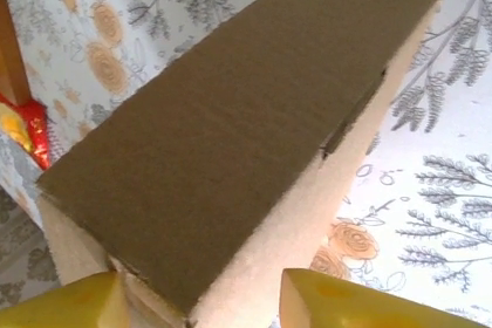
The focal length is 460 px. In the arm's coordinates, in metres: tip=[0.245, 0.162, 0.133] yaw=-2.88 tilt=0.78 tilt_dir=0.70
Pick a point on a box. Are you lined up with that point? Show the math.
Box: at (255, 131)
Where the gripper would land if lowered vertically: (206, 293)
Error right in the picture ≈ -0.009 m (measured parallel to the ground, though from here the point appears right of the landing spot)
Error up in the picture ≈ 0.019 m
Picture right, in the arm's axes = (cos(yaw), sin(yaw)) = (cos(-2.88), sin(-2.88)) = (-0.966, -0.259)
Picture up, in the arm's axes = (-sin(yaw), cos(yaw)) = (0.259, -0.966)
Move = error right × picture right + error up × picture up = -0.009 × (-0.966, -0.259) + 0.019 × (0.259, -0.966) = (0.014, -0.016) m
Target = tip + move = (0.245, 0.162) + (0.014, -0.016) = (0.259, 0.146) m
Length of the move = √(0.014² + (-0.016)²) = 0.021 m
Lined up (within 0.02 m)? 0.021 ≥ 0.02, so no
